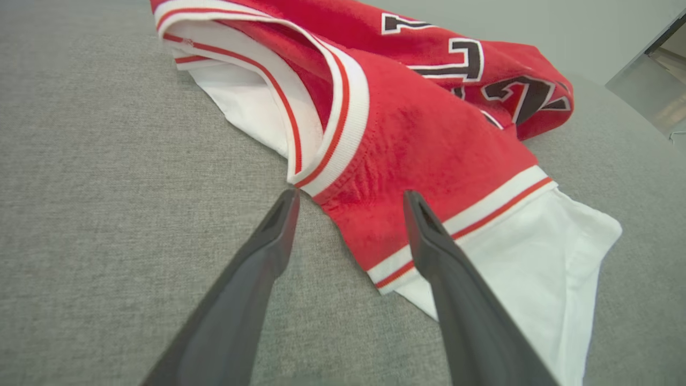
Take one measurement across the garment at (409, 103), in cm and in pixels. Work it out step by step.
Real size ≈ 13.7 cm
Opposite edges: (343, 236), (446, 30)
Size in pixels = √((446 - 343)² + (236 - 30)²) = 230 px
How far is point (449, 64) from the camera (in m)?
0.158
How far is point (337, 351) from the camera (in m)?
0.117
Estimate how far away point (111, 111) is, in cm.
16.0
